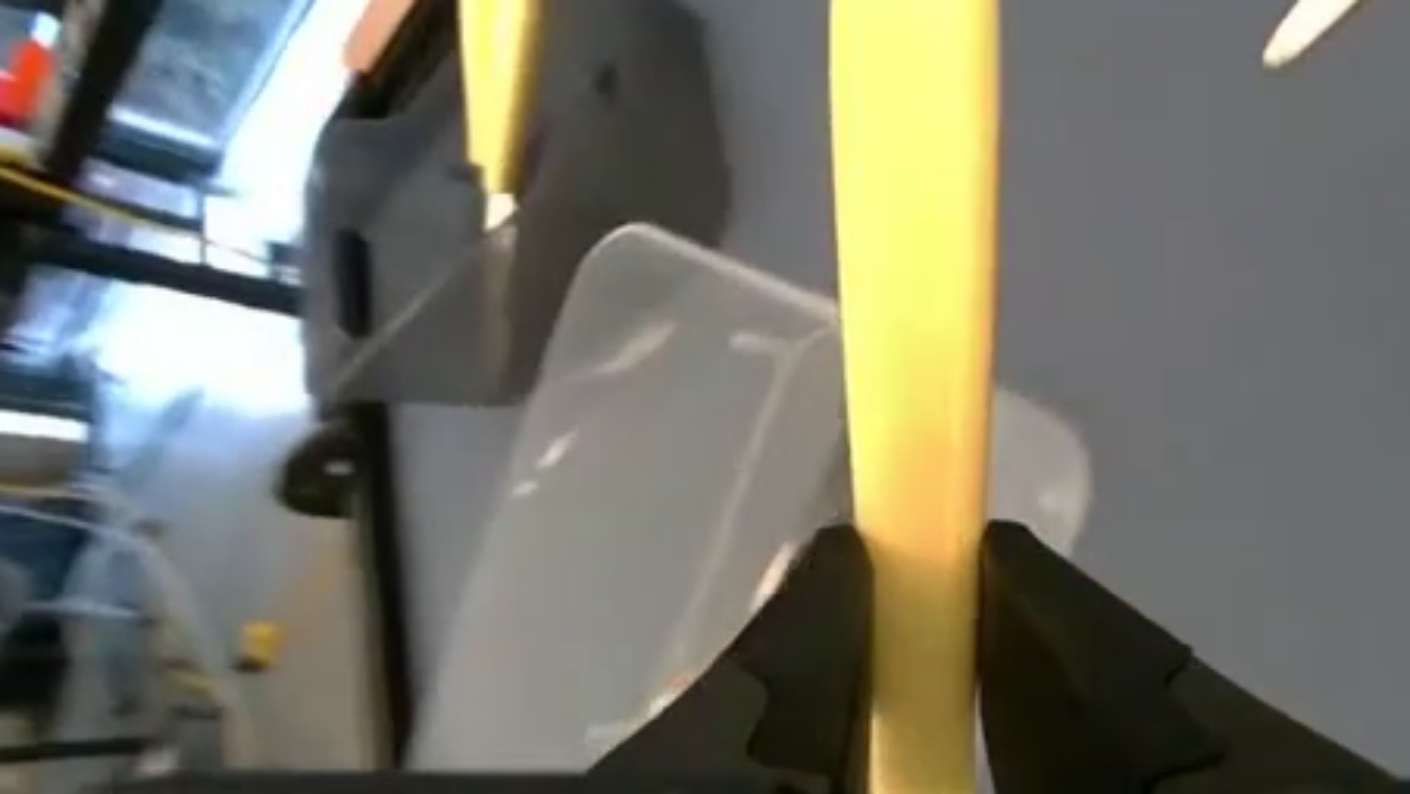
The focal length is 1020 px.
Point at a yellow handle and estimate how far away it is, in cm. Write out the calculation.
Position in the image: (914, 67)
Endpoints: (842, 321), (992, 321)
Apparent size = 992 - 842 = 150 px
Physical size ≈ 1.5 cm
Distance from the camera = focal length × physical size / apparent size = 1020 × 1.5 / 150 = 10.2 cm
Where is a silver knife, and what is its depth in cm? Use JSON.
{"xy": [1324, 4], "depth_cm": 23.6}
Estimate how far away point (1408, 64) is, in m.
0.220
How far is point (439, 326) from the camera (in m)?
0.378
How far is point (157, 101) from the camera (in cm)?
336.6
